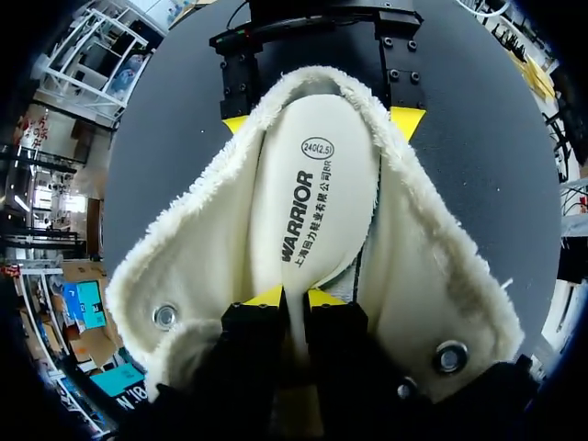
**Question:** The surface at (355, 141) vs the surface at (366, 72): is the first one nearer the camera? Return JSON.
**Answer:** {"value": true}

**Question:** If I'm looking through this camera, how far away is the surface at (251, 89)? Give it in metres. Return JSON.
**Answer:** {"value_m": 0.096}

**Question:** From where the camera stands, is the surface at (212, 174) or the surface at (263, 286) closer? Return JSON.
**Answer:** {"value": "surface at (212, 174)"}

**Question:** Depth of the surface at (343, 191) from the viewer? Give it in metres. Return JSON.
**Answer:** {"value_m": 0.088}

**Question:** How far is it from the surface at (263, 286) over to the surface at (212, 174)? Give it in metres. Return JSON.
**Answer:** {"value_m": 0.066}

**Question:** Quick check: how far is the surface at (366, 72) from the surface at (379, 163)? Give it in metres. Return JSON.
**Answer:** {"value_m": 0.096}

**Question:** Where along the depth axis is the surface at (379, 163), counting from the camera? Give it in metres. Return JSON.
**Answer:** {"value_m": 0.083}

